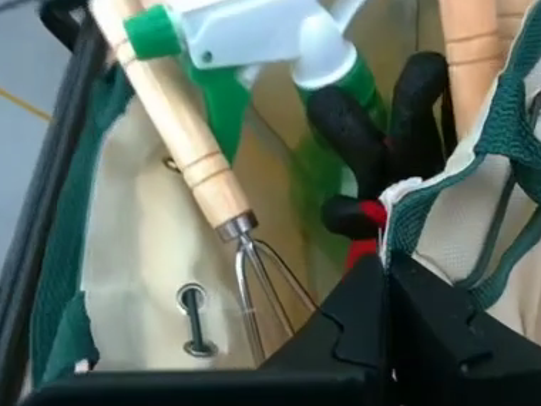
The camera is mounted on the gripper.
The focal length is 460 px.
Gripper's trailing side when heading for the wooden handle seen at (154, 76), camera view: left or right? right
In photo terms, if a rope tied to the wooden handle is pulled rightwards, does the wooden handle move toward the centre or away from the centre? toward the centre
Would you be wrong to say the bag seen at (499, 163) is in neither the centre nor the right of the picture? yes
